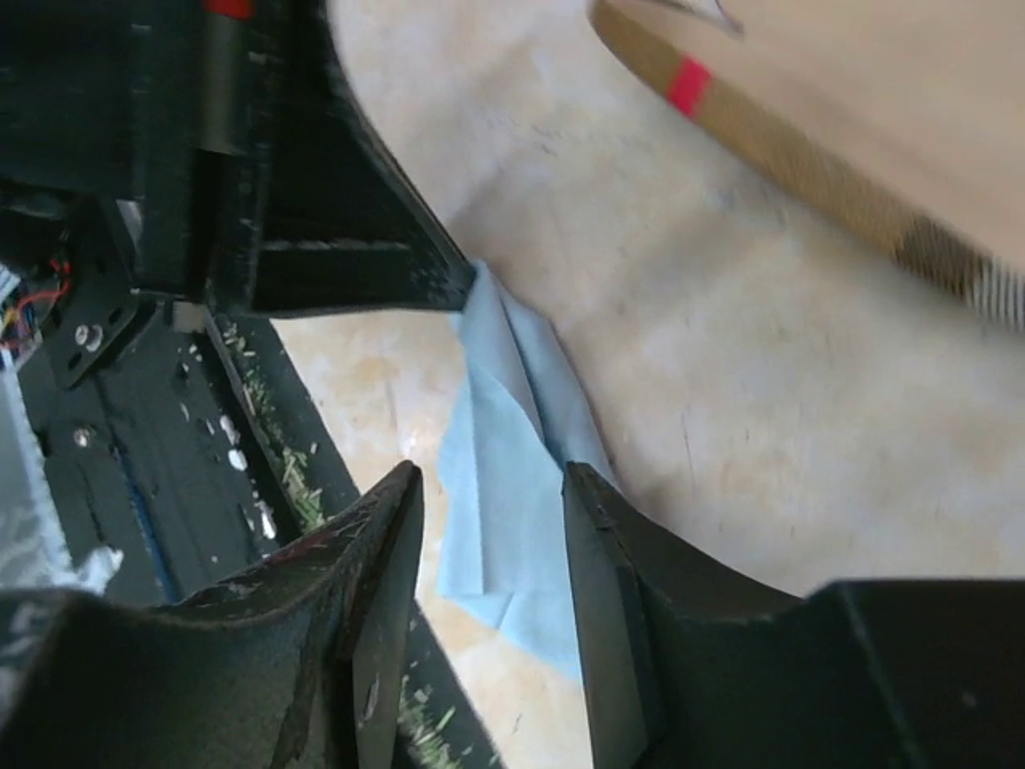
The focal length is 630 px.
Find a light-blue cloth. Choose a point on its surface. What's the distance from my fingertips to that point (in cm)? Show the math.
Where the fingertips would meet: at (496, 475), depth: about 14.9 cm
Light-blue cloth: at (521, 417), depth: about 21.1 cm
Forward = object depth - fingertip depth = 21.1 - 14.9 = 6.2 cm
Right of the fingertips: about 0.7 cm
Down from the fingertips: about -1.1 cm
Straight-line distance = sqrt(forward^2 + right^2 + down^2) = sqrt(6.2^2 + 0.7^2 + (-1.1)^2) = 6.3 cm
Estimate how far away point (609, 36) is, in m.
0.17
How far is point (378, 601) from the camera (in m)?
0.10
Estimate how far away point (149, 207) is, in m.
0.14
